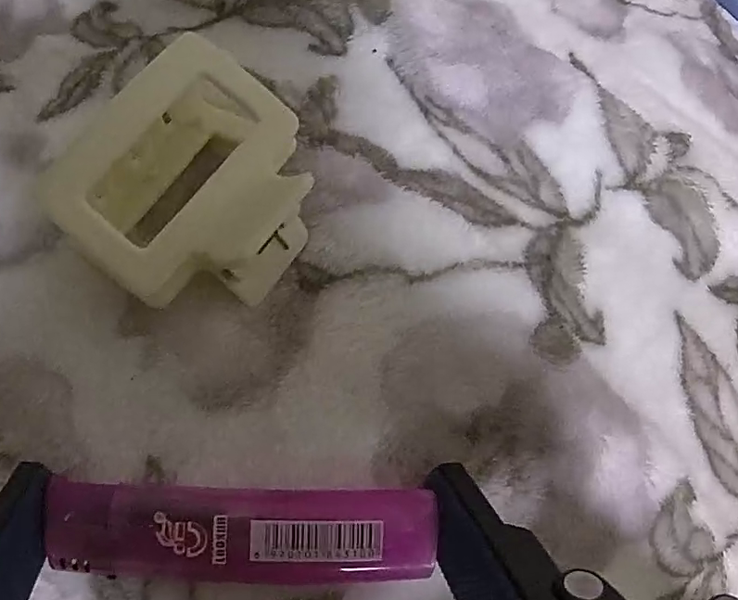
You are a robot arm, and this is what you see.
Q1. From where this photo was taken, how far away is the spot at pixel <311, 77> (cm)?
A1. around 14.9 centimeters

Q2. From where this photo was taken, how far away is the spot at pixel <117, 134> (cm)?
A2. around 10.1 centimeters

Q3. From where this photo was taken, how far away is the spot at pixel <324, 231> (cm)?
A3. around 13.2 centimeters

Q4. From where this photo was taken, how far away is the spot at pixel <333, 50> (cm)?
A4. around 15.3 centimeters

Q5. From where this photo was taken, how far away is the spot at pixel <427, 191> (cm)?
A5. around 14.2 centimeters

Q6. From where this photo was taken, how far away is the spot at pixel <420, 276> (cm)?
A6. around 13.2 centimeters

